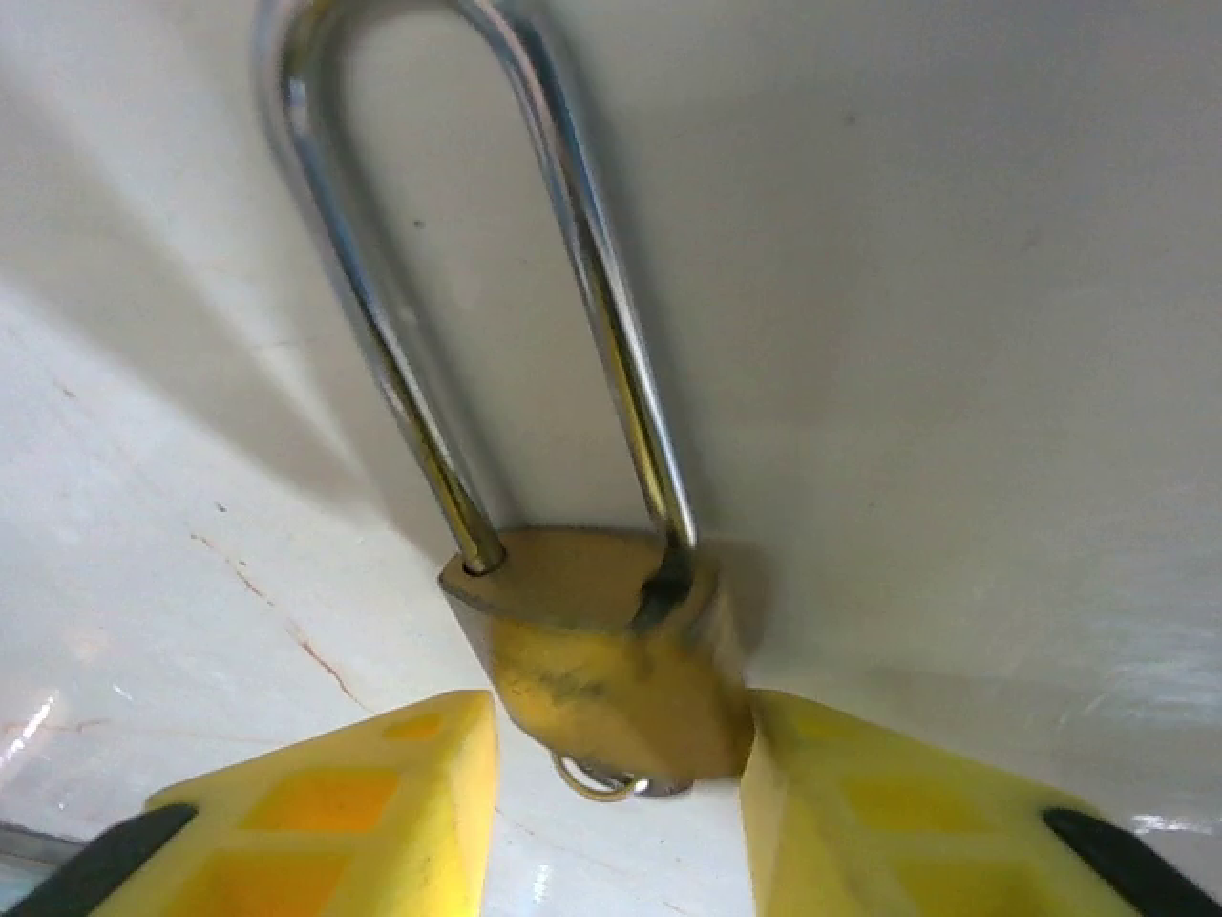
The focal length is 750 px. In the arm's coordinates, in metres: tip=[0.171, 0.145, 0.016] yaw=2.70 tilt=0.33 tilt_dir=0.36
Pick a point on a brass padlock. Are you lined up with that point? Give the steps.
Brass padlock: pixel (602, 652)
Spot straight below the gripper: (618, 726)
Offset right in the picture ≈ 0.001 m
Offset up in the picture ≈ 0.027 m
Picture right, in the arm's axes = (cos(yaw), sin(yaw)) = (cos(2.70), sin(2.70)) = (-0.904, 0.427)
Picture up, in the arm's axes = (-sin(yaw), cos(yaw)) = (-0.427, -0.904)
Move = offset right * picture right + offset up * picture up = 0.001 * (-0.904, 0.427) + 0.027 * (-0.427, -0.904) = (-0.012, -0.024) m
Target = tip + move = (0.171, 0.145) + (-0.012, -0.024) = (0.159, 0.121) m
Distance to move = sqrt((-0.012)^2 + (-0.024)^2) = 0.027 m
Lined up (within 0.02 m)? 0.027 >= 0.02, so no
